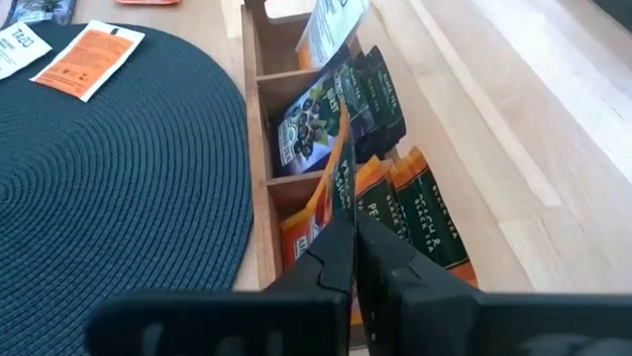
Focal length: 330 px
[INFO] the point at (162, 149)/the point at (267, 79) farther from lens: The point at (162, 149).
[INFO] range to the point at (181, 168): 8.9 inches.
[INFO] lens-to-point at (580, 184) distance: 8.1 inches.
